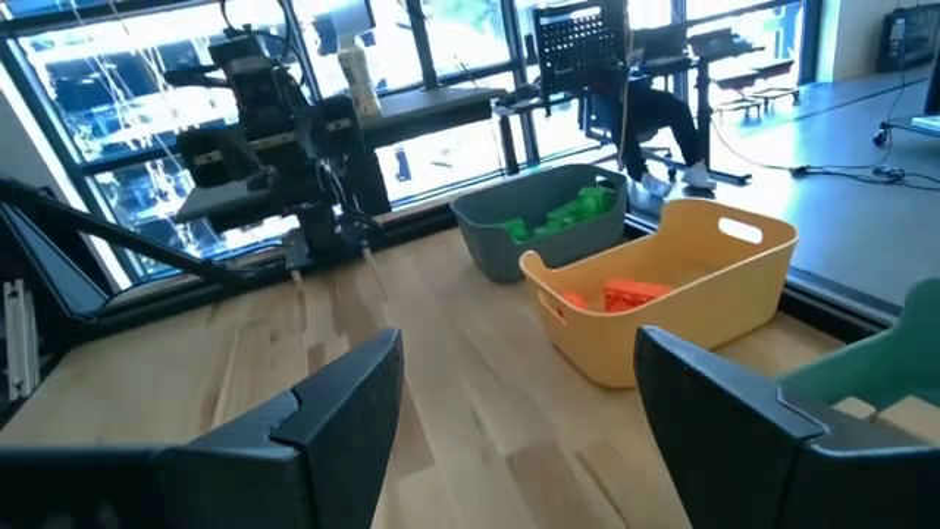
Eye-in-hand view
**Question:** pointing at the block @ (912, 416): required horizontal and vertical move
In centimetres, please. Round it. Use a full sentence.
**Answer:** In the wrist camera view, aligning the jaws with the block @ (912, 416) takes a move of 23 cm right and 11 cm down.

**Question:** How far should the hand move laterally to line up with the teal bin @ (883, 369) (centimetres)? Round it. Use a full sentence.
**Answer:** Compared with the fingertips, the teal bin @ (883, 369) sits off to the side by 24 cm right.

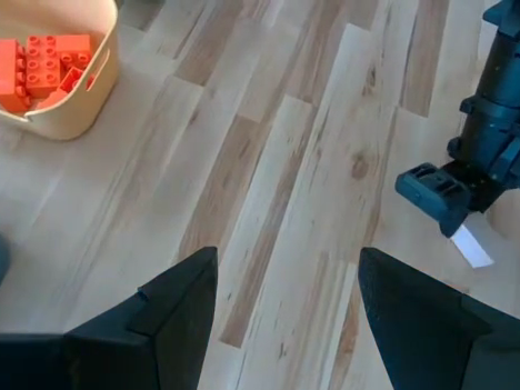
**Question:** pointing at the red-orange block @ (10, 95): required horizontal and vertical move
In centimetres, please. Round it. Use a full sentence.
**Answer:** In the wrist camera view, aligning the jaws with the red-orange block @ (10, 95) takes a move of 25 cm left and 4 cm up.

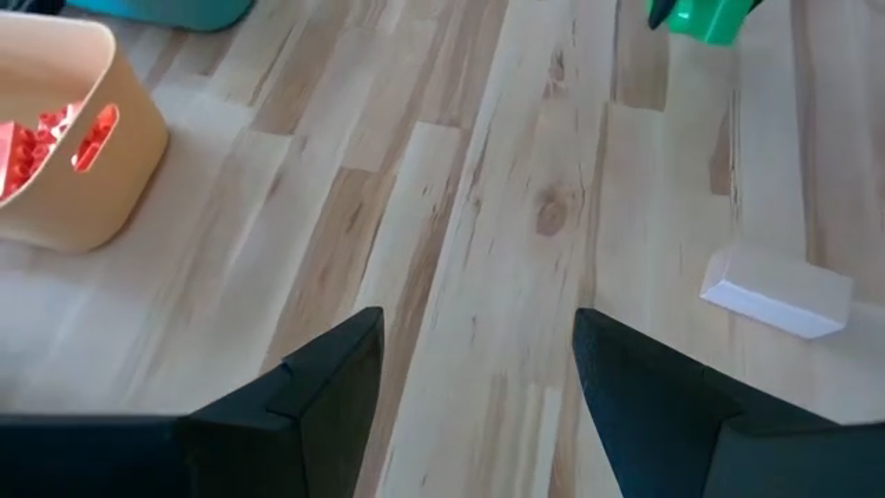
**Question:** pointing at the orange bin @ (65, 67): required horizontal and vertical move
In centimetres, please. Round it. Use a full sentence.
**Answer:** In the wrist camera view, aligning the jaws with the orange bin takes a move of 29 cm left and 7 cm up.

